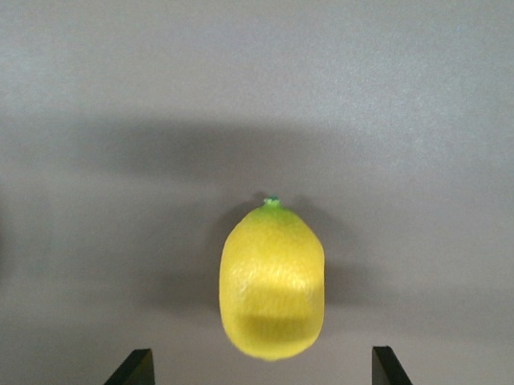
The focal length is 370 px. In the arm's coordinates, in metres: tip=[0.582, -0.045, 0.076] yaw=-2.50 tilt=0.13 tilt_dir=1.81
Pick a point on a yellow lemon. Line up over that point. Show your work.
Yellow lemon: at (271, 282)
Where the gripper would land: (267, 329)
Offset right in the picture ≈ 0.004 m
Offset up in the picture ≈ 0.025 m
Picture right, in the arm's axes = (cos(yaw), sin(yaw)) = (cos(-2.50), sin(-2.50)) = (-0.801, -0.598)
Picture up, in the arm's axes = (-sin(yaw), cos(yaw)) = (0.598, -0.801)
Move = offset right * picture right + offset up * picture up = 0.004 * (-0.801, -0.598) + 0.025 * (0.598, -0.801) = (0.012, -0.022) m
Goal = tip + move = (0.582, -0.045) + (0.012, -0.022) = (0.594, -0.067) m
Length of the move = sqrt(0.012^2 + (-0.022)^2) = 0.025 m
Lined up before moving (within 0.02 m)? 0.025 >= 0.02, so no
